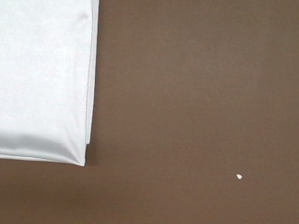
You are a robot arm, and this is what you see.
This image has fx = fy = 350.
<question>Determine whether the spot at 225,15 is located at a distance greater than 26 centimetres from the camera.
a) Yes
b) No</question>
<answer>a</answer>
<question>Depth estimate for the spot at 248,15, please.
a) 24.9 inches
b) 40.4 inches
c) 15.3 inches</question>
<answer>a</answer>
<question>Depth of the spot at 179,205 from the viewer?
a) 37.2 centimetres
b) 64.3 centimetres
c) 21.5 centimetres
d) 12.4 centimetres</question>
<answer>b</answer>
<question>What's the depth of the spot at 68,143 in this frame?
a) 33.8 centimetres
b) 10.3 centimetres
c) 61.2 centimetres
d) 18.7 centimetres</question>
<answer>c</answer>
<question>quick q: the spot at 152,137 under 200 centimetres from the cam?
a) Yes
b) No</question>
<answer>a</answer>
